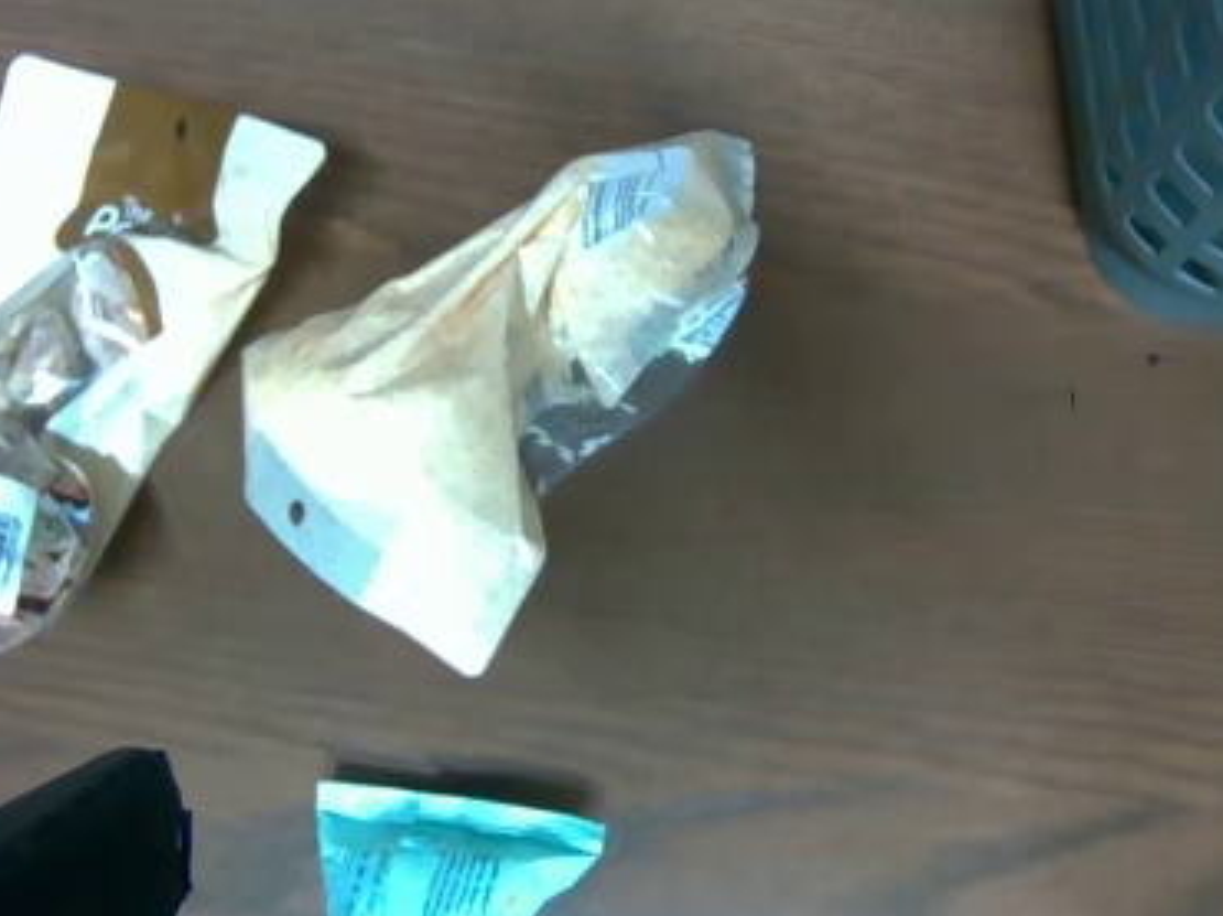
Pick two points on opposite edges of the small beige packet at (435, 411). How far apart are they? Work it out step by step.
Physical size ≈ 16.9 cm
Opposite edges: (319, 573), (620, 154)
Size in pixels = √((620 − 319)² + (573 − 154)²) = 516 px
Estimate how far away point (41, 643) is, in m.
0.340
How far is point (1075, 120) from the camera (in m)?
0.418
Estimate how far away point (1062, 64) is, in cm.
43.4
